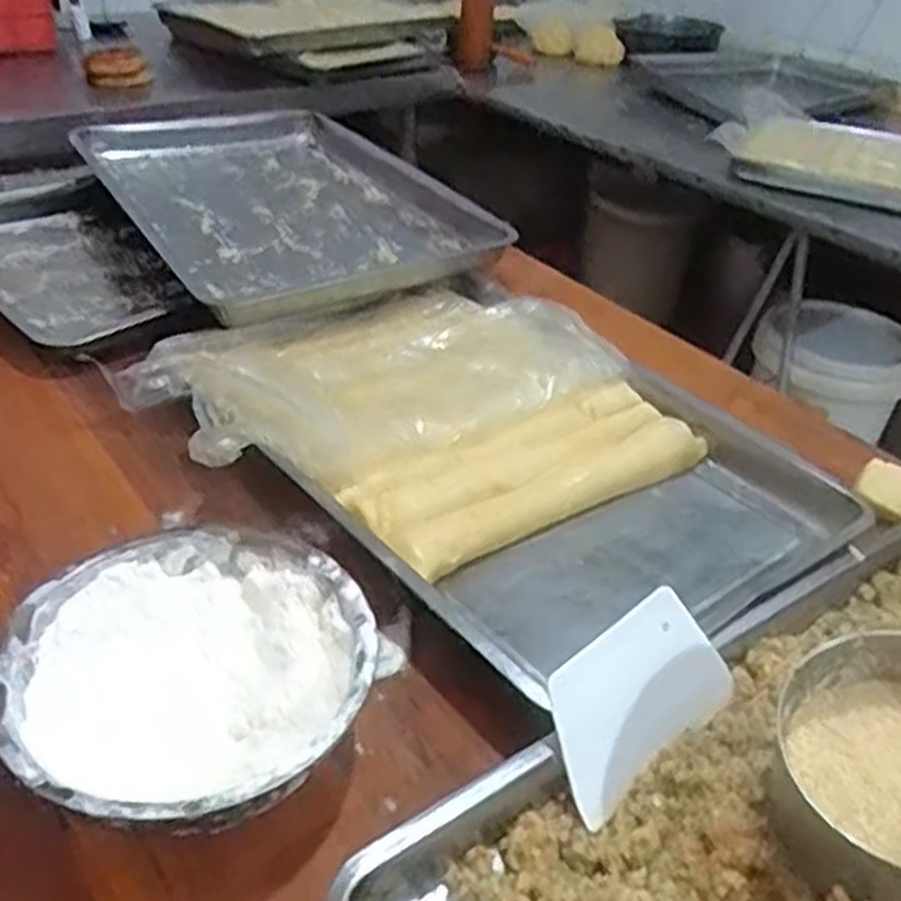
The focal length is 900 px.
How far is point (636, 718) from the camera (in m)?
0.57
